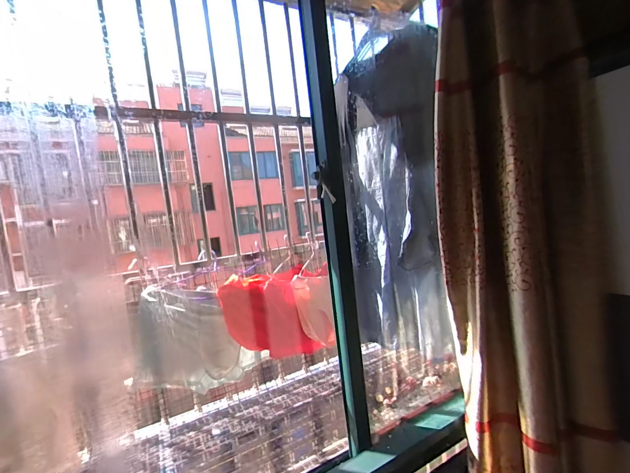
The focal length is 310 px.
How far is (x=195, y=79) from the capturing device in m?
1.12

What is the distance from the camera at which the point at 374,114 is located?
1.02 metres

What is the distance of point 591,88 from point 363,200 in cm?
65.0

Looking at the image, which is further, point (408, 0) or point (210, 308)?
point (408, 0)

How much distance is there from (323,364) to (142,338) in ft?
2.15

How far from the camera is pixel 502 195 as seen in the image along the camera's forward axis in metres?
0.63

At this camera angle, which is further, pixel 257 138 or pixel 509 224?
pixel 257 138

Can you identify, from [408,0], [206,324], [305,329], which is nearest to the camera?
[206,324]

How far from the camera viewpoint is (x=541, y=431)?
620 millimetres

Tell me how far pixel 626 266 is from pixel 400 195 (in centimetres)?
53.3

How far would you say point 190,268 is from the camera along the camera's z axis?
1015 mm

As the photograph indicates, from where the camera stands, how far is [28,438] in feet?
2.60

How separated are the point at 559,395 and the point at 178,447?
0.95m

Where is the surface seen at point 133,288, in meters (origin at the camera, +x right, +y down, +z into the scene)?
(-0.500, 0.142, 0.854)

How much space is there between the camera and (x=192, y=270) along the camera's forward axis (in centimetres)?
101.6

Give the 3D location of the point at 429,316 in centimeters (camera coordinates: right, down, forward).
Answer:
(34.7, 24.2, 93.7)

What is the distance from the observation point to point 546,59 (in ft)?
2.02

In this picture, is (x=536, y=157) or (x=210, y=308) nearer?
(x=536, y=157)

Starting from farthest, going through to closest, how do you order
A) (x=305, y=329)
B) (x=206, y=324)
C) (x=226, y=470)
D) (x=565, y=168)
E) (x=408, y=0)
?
(x=408, y=0) > (x=305, y=329) > (x=206, y=324) > (x=226, y=470) > (x=565, y=168)

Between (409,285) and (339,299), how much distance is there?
0.36 metres

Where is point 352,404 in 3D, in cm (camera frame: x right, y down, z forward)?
(8.2, 36.7, 67.8)

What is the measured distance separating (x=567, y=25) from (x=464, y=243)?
0.46 meters

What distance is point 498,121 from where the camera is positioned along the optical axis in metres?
0.62
